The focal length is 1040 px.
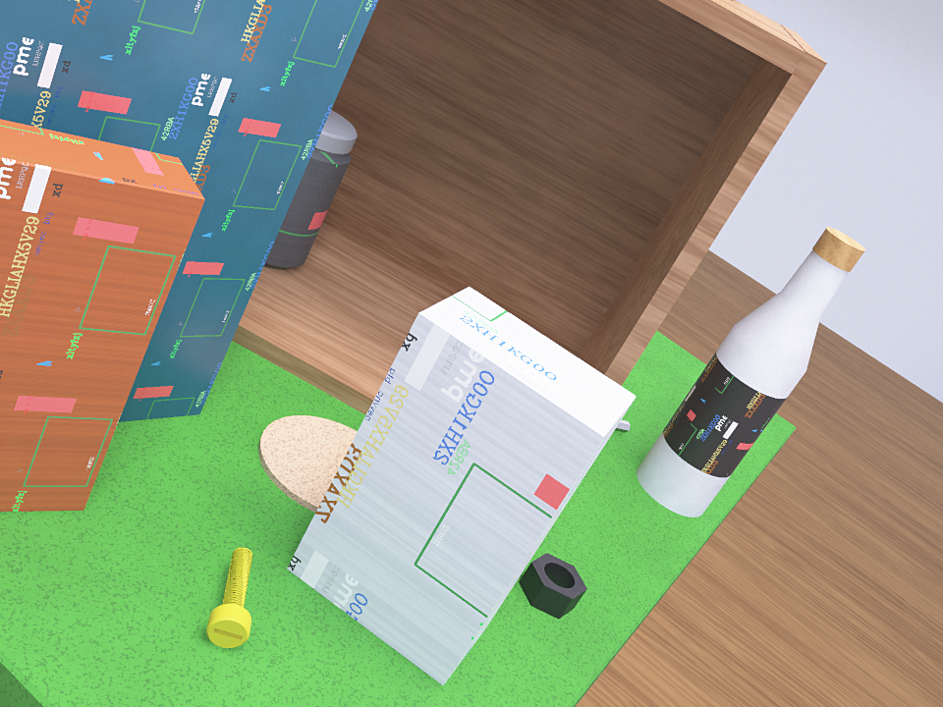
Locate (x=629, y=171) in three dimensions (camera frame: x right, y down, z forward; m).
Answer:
(0.122, -0.141, 0.807)

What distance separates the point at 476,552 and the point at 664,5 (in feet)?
1.514

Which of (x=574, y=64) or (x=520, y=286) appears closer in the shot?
(x=574, y=64)

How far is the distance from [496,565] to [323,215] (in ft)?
1.225

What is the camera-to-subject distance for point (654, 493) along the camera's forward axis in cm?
78.2

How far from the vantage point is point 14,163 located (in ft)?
1.248

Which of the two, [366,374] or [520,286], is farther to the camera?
[520,286]

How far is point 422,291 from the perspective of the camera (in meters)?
0.874

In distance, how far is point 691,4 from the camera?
22.10 inches

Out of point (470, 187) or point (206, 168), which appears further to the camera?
point (470, 187)

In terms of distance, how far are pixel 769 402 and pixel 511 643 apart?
28.4 centimetres

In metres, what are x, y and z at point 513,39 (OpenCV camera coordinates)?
(0.032, -0.238, 0.790)

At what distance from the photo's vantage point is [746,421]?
74.4cm

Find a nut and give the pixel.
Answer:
[552,585]

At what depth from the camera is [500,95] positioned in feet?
2.647

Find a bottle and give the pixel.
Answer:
(745, 384)

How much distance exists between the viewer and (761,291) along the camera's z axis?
4.921 m

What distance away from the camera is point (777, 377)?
72.8 cm

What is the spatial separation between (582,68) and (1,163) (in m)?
0.503
